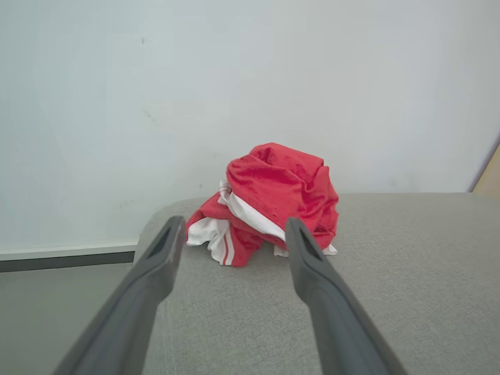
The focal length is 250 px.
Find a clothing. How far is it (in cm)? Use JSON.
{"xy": [276, 198], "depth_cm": 26.2}
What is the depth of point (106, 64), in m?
0.52
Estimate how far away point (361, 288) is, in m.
0.28
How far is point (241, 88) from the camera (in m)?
0.62
